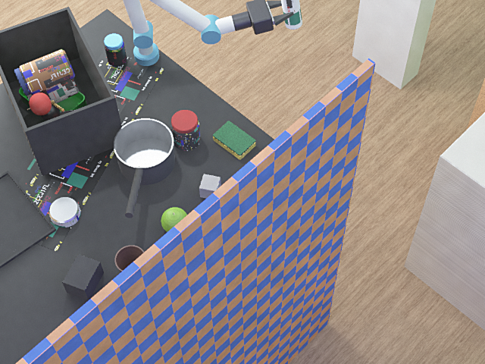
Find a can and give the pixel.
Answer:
(64, 211)

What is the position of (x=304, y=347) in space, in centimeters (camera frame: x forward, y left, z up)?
(317.0, -22.9, -61.5)

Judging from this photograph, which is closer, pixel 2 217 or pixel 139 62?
pixel 2 217

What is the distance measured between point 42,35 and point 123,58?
25.7 cm

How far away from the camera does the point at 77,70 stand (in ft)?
8.799

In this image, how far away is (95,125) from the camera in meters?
2.405

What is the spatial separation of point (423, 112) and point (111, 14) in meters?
1.559

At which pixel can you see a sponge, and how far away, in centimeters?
(234,139), 250.5 centimeters

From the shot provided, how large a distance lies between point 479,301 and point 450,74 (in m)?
1.196

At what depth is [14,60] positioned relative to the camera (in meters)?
2.593

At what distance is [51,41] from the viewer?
2599mm

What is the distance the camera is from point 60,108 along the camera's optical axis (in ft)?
8.045

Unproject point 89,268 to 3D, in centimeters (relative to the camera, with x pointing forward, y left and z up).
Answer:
(224.4, 40.4, -22.8)

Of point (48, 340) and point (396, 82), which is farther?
point (396, 82)

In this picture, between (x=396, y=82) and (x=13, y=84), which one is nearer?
(x=13, y=84)

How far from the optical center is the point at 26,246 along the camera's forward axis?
7.721 ft

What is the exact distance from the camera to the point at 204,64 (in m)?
3.904

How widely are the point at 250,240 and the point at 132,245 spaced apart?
0.383m

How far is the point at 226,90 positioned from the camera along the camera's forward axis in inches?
150.40
